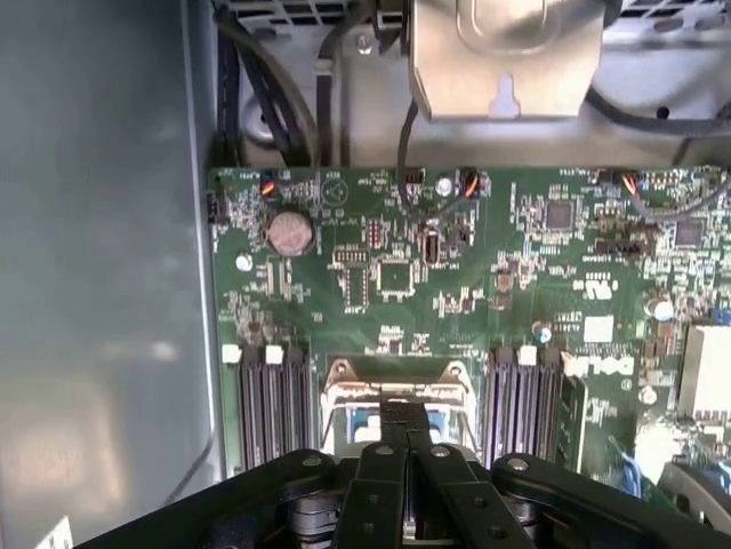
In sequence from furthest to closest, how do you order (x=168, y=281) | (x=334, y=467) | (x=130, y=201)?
(x=168, y=281) → (x=130, y=201) → (x=334, y=467)

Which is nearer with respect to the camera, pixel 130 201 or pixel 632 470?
pixel 130 201

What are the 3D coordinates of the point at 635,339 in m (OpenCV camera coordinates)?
(0.127, 0.028, 0.212)

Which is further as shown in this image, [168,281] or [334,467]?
[168,281]

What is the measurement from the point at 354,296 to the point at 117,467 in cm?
11.6

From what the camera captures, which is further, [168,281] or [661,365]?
[661,365]

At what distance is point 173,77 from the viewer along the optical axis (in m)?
0.183

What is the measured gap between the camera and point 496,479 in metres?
0.106

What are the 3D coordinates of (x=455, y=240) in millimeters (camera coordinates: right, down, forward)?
(41, -18, 207)

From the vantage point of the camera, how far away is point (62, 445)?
12.3cm

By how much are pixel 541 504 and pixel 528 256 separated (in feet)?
0.424

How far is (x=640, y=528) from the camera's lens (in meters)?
0.081

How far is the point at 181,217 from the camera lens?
0.627 feet

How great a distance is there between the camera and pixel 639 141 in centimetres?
20.7

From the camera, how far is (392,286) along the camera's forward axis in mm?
214

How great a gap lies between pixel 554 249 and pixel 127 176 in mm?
177

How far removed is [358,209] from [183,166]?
3.08 inches

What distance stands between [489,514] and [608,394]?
6.50 inches

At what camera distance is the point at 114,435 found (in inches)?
5.81

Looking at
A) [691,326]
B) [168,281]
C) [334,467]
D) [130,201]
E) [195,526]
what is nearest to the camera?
[195,526]

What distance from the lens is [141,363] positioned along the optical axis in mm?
163

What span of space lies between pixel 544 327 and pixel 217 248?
6.24 inches

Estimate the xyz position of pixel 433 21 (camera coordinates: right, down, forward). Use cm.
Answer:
(1.7, -6.7, 11.7)
